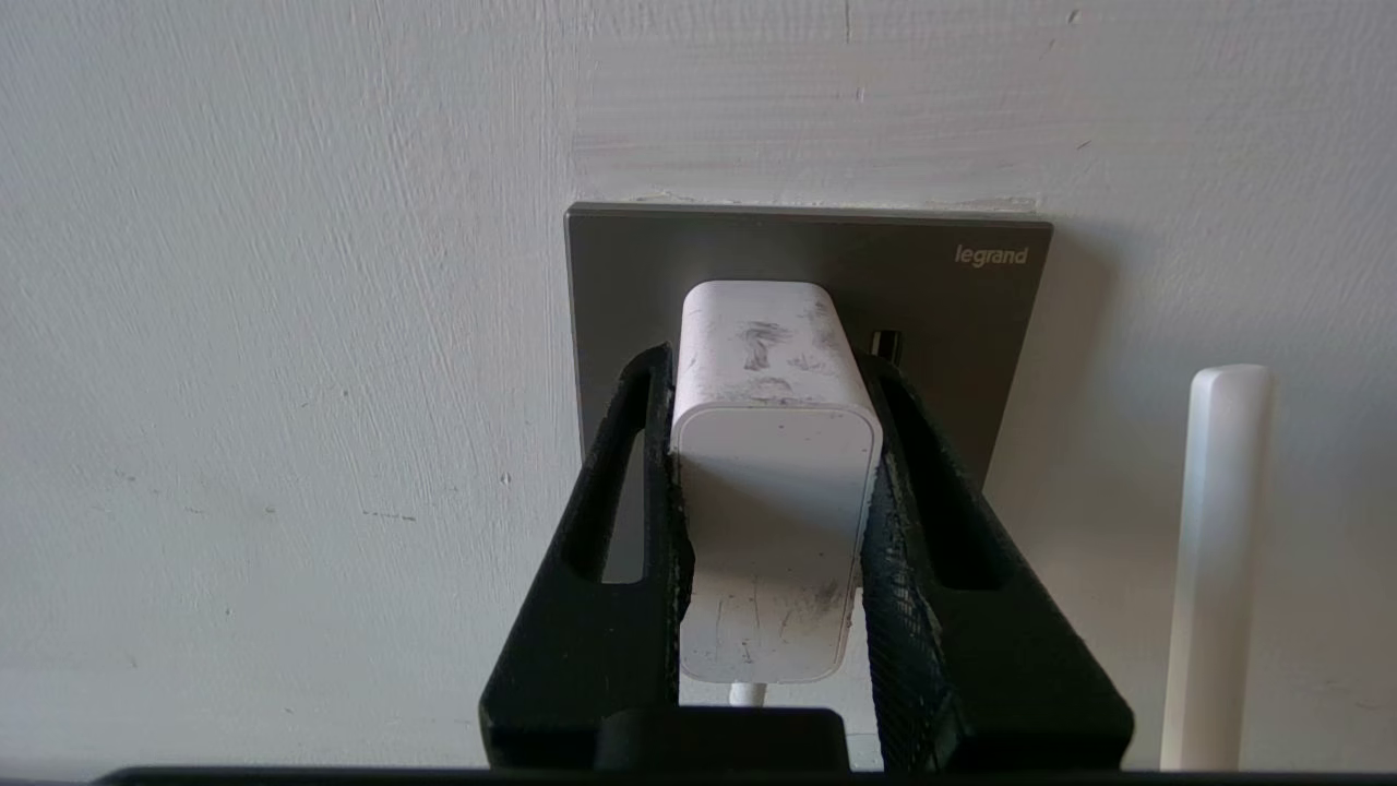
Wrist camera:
Treating the picture as a map oriented with north at the top, which is further south: the dark grey wall socket or the white adapter? Answer: the white adapter
If you stood in front of the camera facing into its lens, which hand would be on the side of the dark grey wall socket: right or left? Answer: left
Sorting detections by x ascending, would the dark grey wall socket come after or before an object sitting exactly at the image centre? Answer: after
